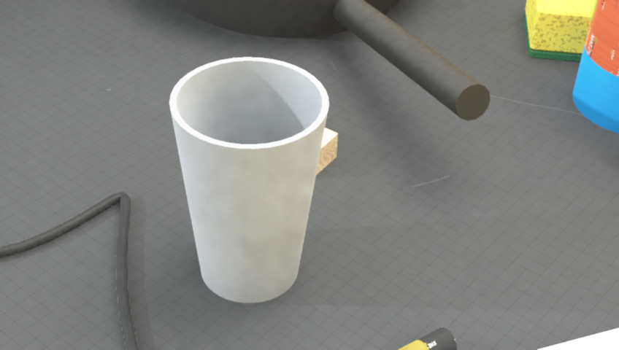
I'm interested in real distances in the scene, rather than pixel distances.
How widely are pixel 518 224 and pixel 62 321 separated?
25.8 cm

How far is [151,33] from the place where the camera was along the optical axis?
72.3 centimetres

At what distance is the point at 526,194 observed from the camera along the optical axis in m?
0.598

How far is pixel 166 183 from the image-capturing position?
0.593m

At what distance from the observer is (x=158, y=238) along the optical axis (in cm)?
55.6

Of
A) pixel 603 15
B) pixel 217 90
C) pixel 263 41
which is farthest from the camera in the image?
pixel 263 41

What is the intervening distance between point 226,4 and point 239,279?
0.256 m

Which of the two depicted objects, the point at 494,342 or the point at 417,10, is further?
the point at 417,10

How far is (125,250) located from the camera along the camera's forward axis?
541mm

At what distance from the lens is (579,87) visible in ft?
2.179

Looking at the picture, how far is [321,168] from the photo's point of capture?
0.607m

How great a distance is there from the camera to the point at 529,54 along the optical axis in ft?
2.347

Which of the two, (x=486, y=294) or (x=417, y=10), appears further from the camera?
(x=417, y=10)

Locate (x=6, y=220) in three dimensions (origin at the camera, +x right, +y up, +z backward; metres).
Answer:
(-0.169, -0.026, -0.563)

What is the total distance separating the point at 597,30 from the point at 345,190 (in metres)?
0.191

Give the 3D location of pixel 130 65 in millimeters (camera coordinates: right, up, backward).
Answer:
(-123, 75, -690)

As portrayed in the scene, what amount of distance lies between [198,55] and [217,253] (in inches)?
9.42
